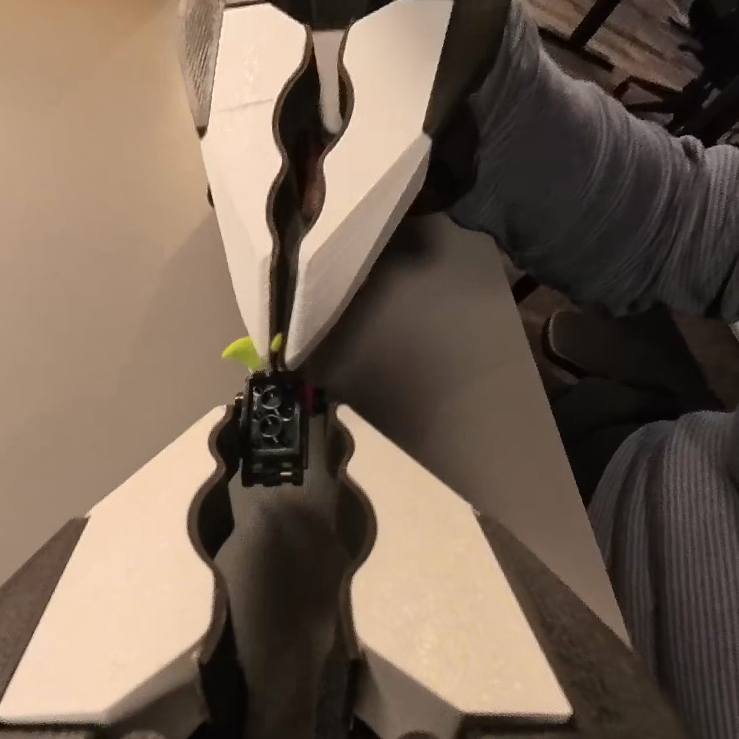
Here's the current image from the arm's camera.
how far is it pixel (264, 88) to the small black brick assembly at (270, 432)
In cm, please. approx. 9.1 cm
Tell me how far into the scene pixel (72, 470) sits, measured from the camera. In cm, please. approx. 13.6 cm
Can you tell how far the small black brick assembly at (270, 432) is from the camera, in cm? approx. 13.4 cm
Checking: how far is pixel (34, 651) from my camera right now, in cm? approx. 5.9 cm
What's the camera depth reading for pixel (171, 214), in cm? approx. 21.2 cm
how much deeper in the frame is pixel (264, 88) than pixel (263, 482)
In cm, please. approx. 2.1 cm
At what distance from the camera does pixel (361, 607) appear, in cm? approx. 7.3 cm
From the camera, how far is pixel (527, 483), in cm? approx. 23.1 cm
